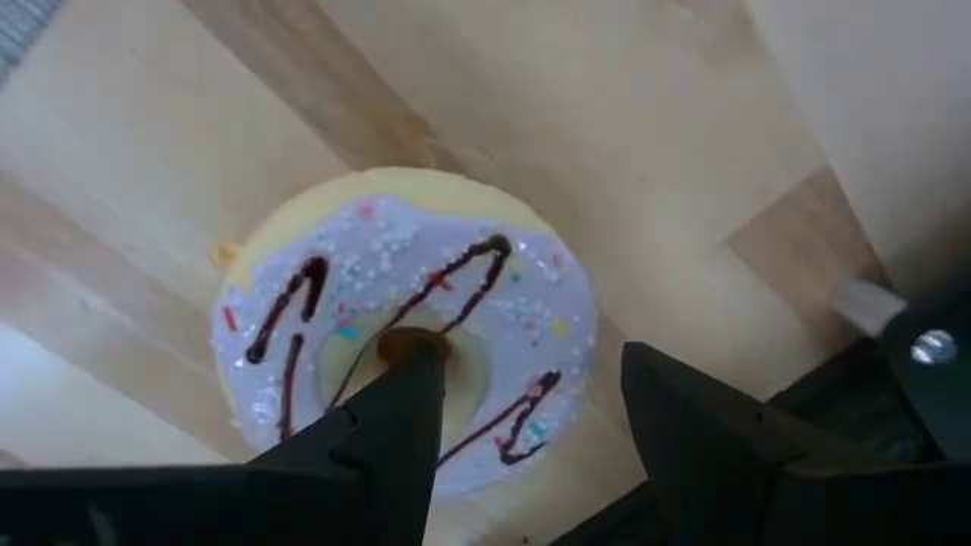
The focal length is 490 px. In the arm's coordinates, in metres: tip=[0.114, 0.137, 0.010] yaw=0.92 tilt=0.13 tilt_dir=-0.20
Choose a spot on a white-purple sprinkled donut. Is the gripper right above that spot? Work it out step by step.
White-purple sprinkled donut: at (349, 273)
Spot straight below the gripper: (534, 359)
Gap right in the picture ≈ -0.037 m
Gap up in the picture ≈ 0.024 m
Picture right, in the arm's axes = (cos(yaw), sin(yaw)) = (cos(0.92), sin(0.92)) = (0.606, 0.796)
Picture up, in the arm's axes = (-sin(yaw), cos(yaw)) = (-0.796, 0.606)
Move = gap right × picture right + gap up × picture up = -0.037 × (0.606, 0.796) + 0.024 × (-0.796, 0.606) = (-0.042, -0.015) m
Target = tip + move = (0.114, 0.137) + (-0.042, -0.015) = (0.072, 0.122) m
Length of the move = √((-0.042)² + (-0.015)²) = 0.045 m
Lined up (within 0.02 m)? 0.045 ≥ 0.02, so no
